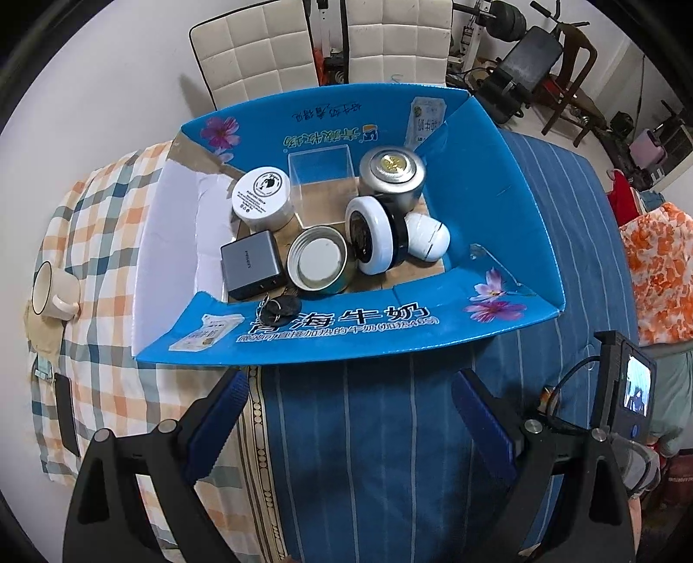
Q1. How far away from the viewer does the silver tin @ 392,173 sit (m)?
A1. ~0.237 m

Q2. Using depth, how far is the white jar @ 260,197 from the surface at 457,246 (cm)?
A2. ~21.0 cm

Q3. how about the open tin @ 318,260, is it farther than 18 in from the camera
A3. no

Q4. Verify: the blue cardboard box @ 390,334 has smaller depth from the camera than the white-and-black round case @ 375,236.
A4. yes

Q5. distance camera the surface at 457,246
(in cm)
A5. ~25.4 cm

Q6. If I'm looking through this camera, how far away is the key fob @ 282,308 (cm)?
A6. ~20.6 cm

